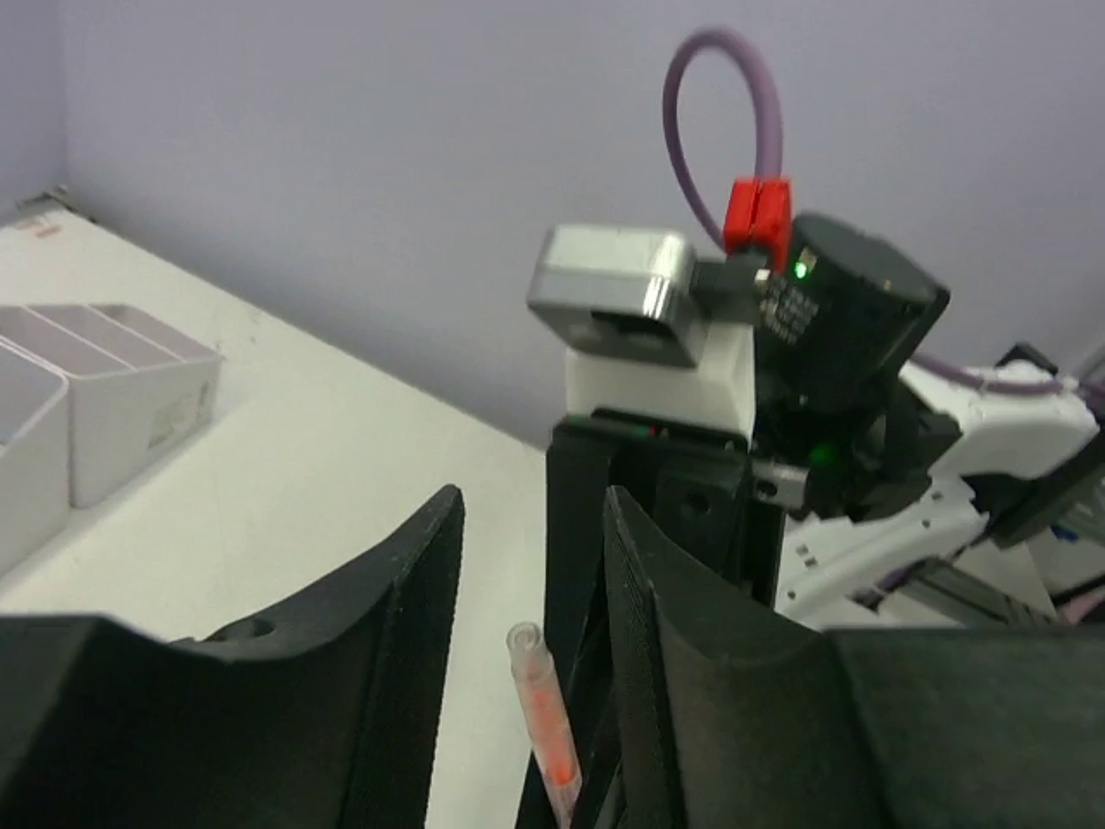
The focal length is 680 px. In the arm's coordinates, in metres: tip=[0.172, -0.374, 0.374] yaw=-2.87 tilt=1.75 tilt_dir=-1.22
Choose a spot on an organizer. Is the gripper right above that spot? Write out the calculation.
Organizer: at (31, 389)
Going straight down, the gripper lands: below the picture
Error right in the picture: about -0.247 m
Error up in the picture: about 0.235 m
Picture right, in the arm's axes = (cos(yaw), sin(yaw)) = (cos(-2.87), sin(-2.87)) = (-0.963, -0.268)
Picture up, in the arm's axes = (-sin(yaw), cos(yaw)) = (0.268, -0.963)
Move = error right * picture right + error up * picture up = -0.247 * (-0.963, -0.268) + 0.235 * (0.268, -0.963) = (0.301, -0.160) m
Target = tip + move = (0.172, -0.374) + (0.301, -0.160) = (0.473, -0.534) m
Distance to move = sqrt(0.301^2 + (-0.160)^2) = 0.341 m
Lined up (within 0.02 m)? 0.341 >= 0.02, so no
